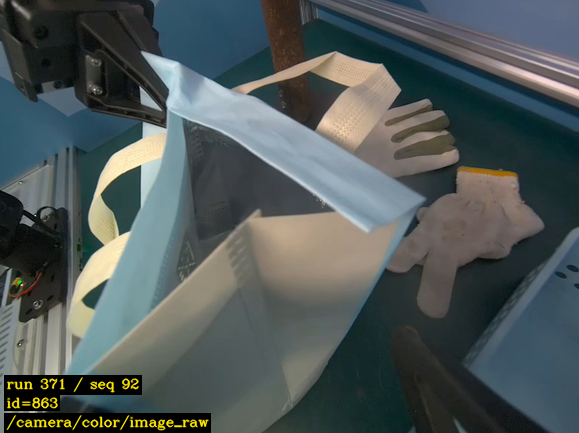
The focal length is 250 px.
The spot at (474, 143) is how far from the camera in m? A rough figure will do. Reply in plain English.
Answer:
Somewhere near 0.39 m.
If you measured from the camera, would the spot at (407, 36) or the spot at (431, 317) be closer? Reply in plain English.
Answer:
The spot at (431, 317), by the look of it.
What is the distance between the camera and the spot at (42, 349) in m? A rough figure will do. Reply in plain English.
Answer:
0.35 m from the camera.
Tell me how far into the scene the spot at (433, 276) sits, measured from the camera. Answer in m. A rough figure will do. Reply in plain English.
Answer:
About 0.30 m from the camera.
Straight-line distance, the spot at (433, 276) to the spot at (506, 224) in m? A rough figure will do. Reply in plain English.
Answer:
About 0.10 m apart.
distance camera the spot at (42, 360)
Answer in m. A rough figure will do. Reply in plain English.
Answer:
Around 0.34 m.
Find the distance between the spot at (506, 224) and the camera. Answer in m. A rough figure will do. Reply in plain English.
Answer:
Looks like 0.31 m.
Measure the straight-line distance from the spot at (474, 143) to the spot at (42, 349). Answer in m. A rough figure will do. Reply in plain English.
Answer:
The distance is about 0.70 m.
